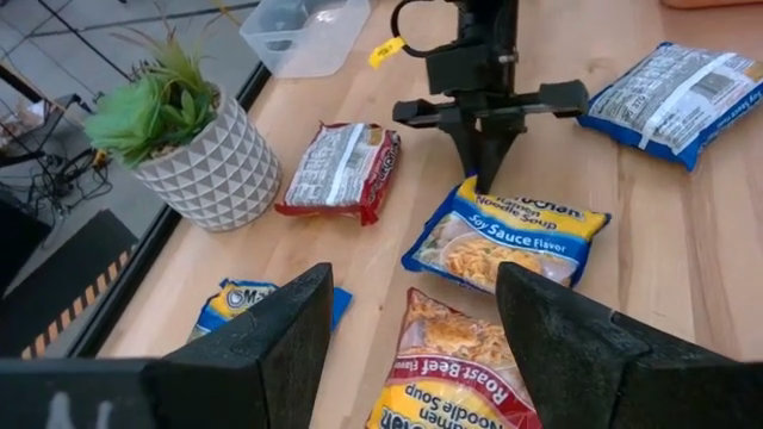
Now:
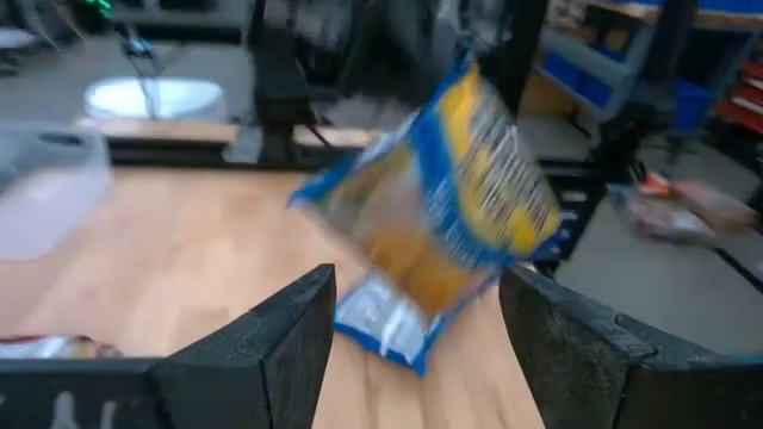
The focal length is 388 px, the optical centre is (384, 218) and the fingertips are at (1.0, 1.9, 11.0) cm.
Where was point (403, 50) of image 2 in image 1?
out of view
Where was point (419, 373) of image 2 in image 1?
[686, 166]
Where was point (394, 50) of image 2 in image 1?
out of view
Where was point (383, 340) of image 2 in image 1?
[645, 132]
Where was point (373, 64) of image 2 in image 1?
out of view
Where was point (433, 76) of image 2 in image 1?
out of view
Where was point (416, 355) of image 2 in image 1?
[686, 149]
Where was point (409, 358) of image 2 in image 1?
[677, 151]
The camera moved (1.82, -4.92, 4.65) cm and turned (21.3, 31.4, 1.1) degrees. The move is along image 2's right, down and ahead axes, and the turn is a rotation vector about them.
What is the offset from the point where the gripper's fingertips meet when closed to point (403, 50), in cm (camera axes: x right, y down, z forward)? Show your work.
Match in image 1: out of view, so can't triangulate
Depth by eye ~ 21.8 cm
Right of the camera = (x - centre x) * depth / focal length = (403 - 384) * 21.8 / 388 = 1.1 cm
Down from the camera = (y - centre y) * depth / focal length = (50 - 218) * 21.8 / 388 = -9.4 cm
Offset = (right, down, depth) - fingertips = (1.1, -9.4, 21.8) - (1.0, 1.9, 11.0) = (0.1, -11.3, 10.8) cm
Between the fingers? no
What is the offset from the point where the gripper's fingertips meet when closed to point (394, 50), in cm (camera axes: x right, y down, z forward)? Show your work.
Match in image 1: out of view, so can't triangulate
Depth by eye ~ 22.1 cm
Right of the camera = (x - centre x) * depth / focal length = (394 - 384) * 22.1 / 388 = 0.6 cm
Down from the camera = (y - centre y) * depth / focal length = (50 - 218) * 22.1 / 388 = -9.6 cm
Offset = (right, down, depth) - fingertips = (0.6, -9.6, 22.1) - (1.0, 1.9, 11.0) = (-0.4, -11.5, 11.1) cm
Between the fingers? no
